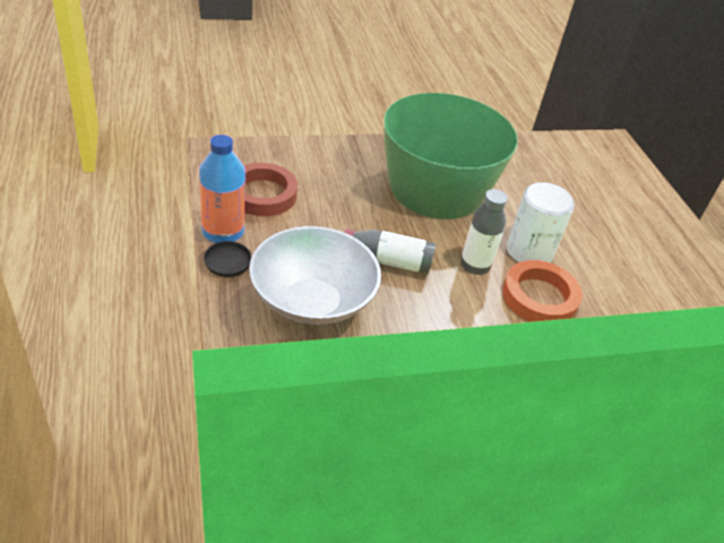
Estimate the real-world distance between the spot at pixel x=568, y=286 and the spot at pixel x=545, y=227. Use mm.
91
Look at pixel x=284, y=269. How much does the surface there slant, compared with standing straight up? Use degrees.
54
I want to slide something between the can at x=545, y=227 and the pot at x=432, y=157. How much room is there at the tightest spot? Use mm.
54
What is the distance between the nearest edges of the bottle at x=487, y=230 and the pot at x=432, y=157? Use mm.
58
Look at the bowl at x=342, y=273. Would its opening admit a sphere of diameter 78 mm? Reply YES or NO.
YES
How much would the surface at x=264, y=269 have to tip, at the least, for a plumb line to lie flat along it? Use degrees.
41
